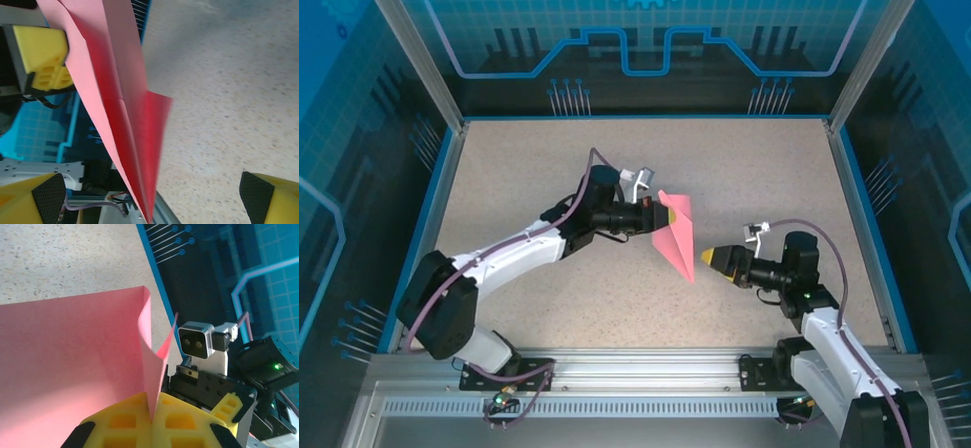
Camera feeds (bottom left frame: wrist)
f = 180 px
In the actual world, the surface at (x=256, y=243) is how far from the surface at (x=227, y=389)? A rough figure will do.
478 millimetres
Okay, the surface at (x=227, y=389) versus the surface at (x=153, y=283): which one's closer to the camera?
The surface at (x=227, y=389)
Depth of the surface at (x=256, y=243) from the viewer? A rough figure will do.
500 millimetres
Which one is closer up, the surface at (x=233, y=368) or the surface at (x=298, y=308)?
The surface at (x=233, y=368)
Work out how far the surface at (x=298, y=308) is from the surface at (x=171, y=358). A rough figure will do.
385 millimetres
